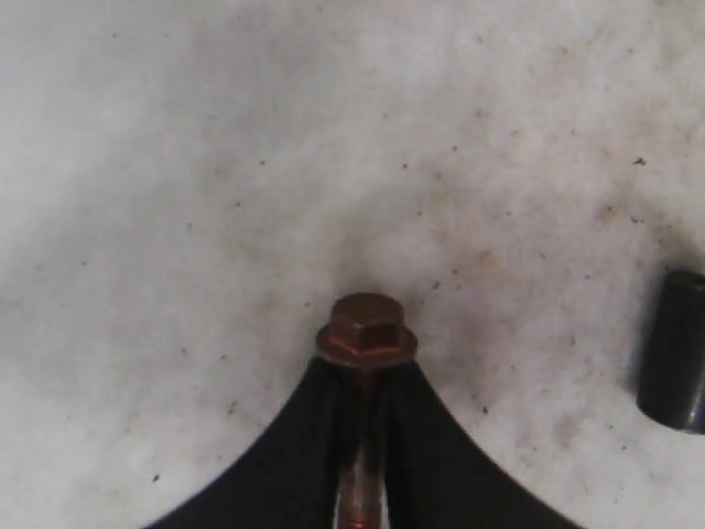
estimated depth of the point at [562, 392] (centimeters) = 13.6
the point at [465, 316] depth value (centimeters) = 12.5
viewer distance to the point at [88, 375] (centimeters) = 11.1
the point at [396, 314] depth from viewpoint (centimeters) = 10.8
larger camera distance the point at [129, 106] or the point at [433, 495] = point at [129, 106]
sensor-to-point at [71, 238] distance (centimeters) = 10.4
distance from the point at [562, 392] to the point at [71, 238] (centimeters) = 11.6
